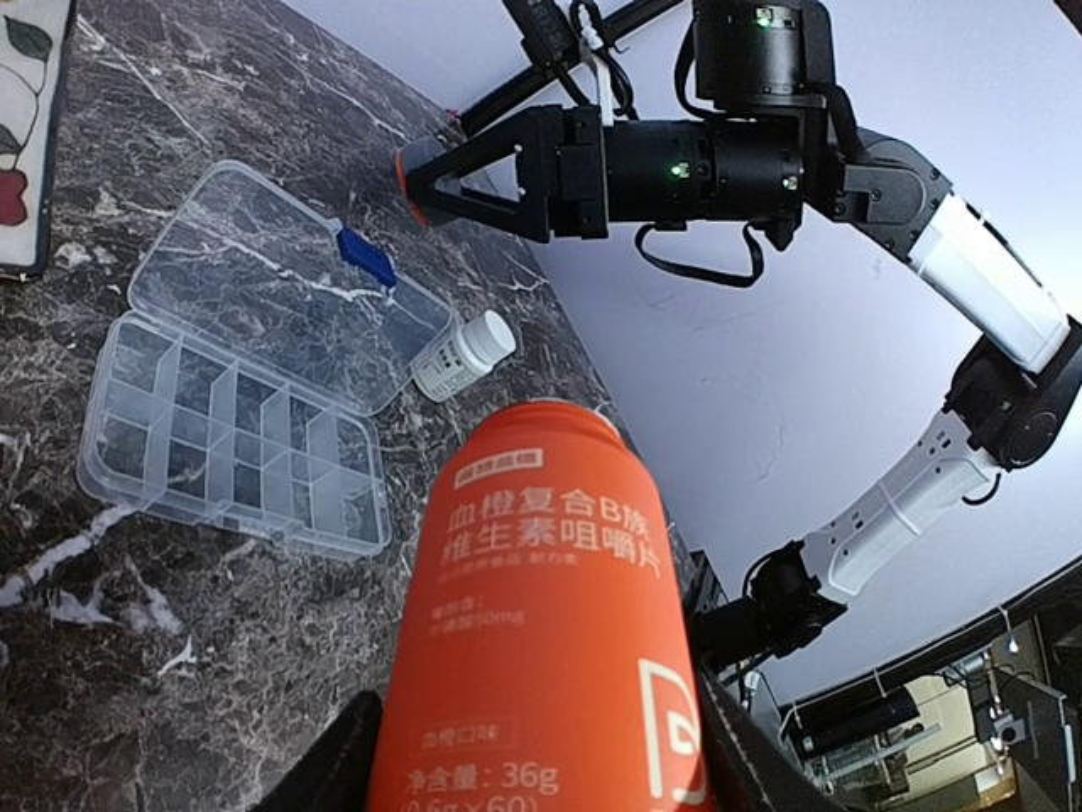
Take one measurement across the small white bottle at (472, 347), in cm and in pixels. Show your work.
Physical span ≈ 6.4 cm
Endpoints: (421, 390), (505, 321)
Span in the image = √((505 − 421)² + (390 − 321)²) = 109 px
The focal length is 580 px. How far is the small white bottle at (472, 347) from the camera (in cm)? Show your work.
Depth = focal length × physical span / span in the image = 580 × 6.4 / 109 = 34.1 cm
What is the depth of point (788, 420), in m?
0.705
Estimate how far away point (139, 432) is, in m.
0.167
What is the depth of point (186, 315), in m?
0.191
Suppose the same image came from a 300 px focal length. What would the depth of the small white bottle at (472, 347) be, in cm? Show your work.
Depth = focal length × physical span / span in the image = 300 × 6.4 / 109 = 17.6 cm
